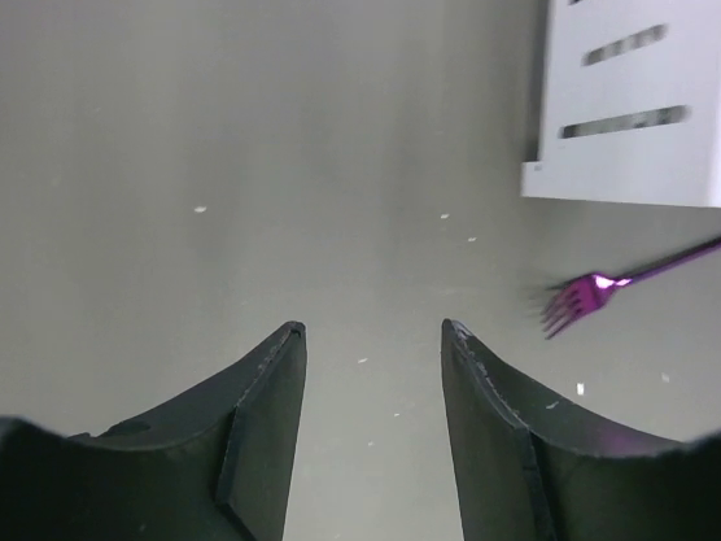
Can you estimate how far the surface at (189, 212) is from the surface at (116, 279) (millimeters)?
51

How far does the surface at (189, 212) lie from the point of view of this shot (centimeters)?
26.0

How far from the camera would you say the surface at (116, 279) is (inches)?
10.2

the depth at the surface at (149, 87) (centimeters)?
24.7

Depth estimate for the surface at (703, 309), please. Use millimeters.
323

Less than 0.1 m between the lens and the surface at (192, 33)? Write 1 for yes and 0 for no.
0

